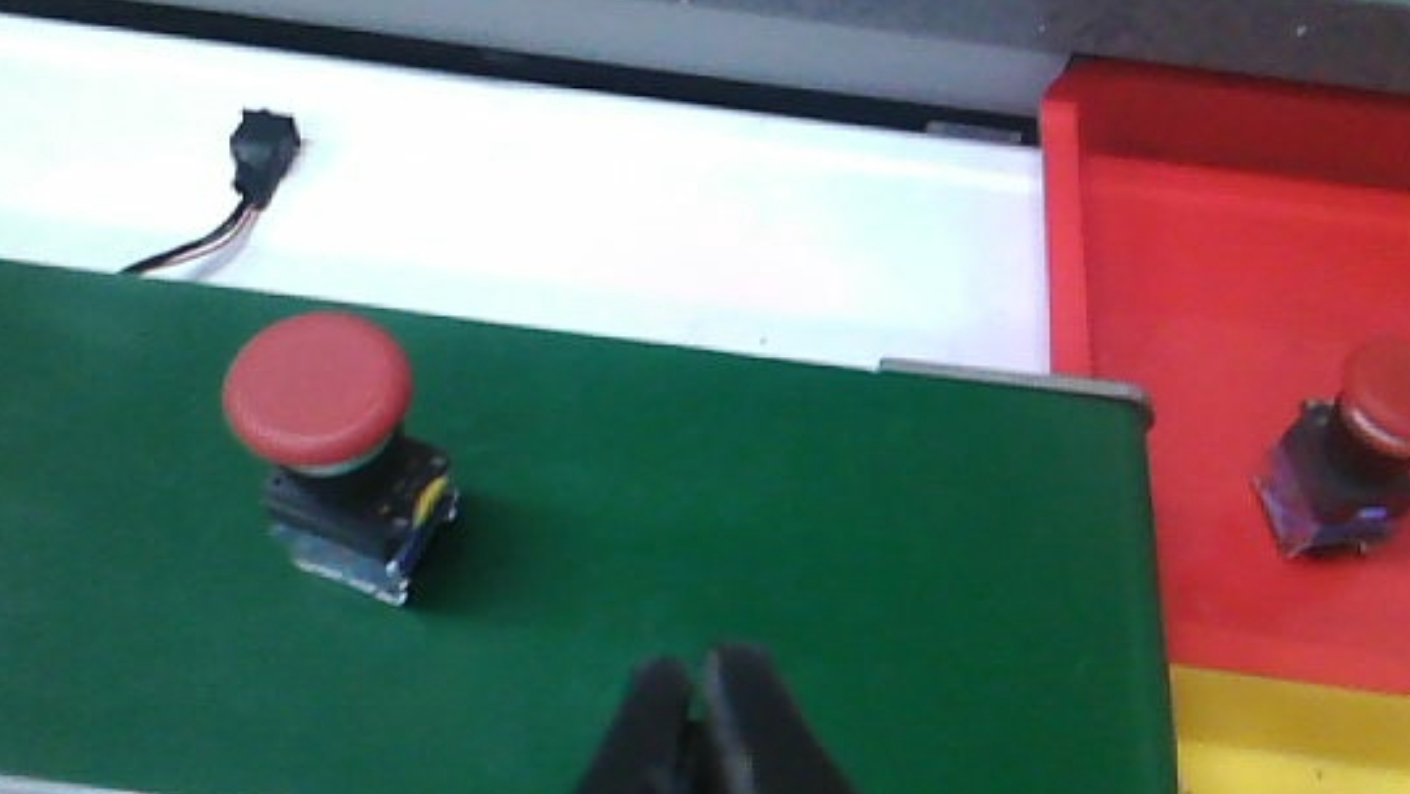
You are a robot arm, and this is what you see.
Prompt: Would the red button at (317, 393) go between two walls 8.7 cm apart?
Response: yes

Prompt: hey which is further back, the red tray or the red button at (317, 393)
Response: the red tray

